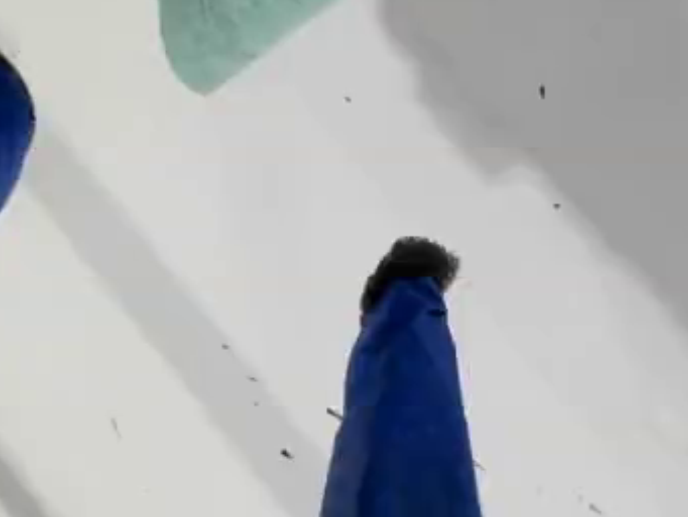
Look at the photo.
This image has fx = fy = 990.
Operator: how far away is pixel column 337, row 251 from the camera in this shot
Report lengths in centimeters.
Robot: 27.0
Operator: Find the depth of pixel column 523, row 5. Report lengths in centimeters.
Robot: 21.0
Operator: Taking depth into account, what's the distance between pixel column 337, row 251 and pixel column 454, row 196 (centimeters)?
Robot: 4.4
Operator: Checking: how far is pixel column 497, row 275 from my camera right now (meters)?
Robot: 0.242
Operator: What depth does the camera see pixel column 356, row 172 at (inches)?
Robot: 10.0
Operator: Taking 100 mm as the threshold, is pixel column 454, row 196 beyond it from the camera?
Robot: yes
